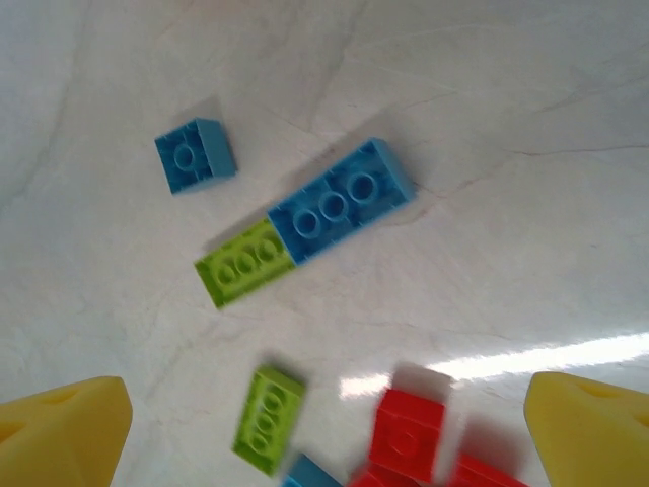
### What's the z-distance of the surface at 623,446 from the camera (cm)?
6.5 cm

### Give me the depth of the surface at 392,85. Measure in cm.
18.1 cm

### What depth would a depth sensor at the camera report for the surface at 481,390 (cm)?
19.1 cm

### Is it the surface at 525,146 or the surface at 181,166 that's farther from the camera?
the surface at 181,166

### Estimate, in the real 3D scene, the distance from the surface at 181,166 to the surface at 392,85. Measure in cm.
11.5 cm

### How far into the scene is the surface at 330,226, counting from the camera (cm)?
18.7 cm

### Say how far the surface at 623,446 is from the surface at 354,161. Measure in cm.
13.4 cm

